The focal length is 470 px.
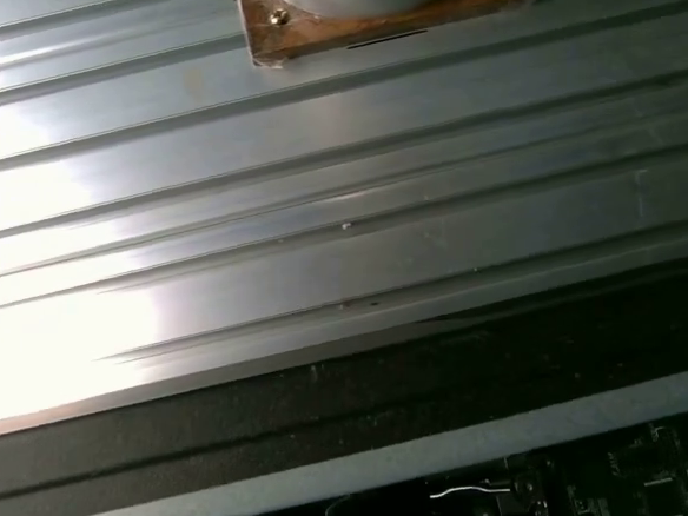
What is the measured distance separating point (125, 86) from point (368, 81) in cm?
13.6

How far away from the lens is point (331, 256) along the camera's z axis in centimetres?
24.7

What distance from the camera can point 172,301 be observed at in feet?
0.81

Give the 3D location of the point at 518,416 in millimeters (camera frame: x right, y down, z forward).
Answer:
(24, 22, 64)

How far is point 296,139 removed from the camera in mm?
253

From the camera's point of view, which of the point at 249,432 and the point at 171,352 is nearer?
the point at 249,432

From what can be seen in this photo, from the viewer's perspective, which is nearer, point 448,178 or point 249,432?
point 249,432

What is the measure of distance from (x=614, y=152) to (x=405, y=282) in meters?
0.13

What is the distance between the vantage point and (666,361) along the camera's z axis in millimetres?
64

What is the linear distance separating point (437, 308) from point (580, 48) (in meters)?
0.16

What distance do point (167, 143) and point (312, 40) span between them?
0.316ft

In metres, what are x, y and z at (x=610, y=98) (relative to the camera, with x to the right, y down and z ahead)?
(0.144, -0.086, 0.252)

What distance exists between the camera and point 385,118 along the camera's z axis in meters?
0.25

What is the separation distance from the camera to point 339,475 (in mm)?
64

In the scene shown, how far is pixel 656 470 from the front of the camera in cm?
20.1

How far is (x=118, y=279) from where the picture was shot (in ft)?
0.81

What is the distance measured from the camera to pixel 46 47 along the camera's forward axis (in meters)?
0.27

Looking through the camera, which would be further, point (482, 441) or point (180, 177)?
point (180, 177)

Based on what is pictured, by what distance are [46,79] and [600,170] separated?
311 millimetres

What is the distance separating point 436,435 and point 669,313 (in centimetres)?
3.7

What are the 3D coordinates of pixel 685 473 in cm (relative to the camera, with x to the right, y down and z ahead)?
(14.9, 9.4, 20.0)
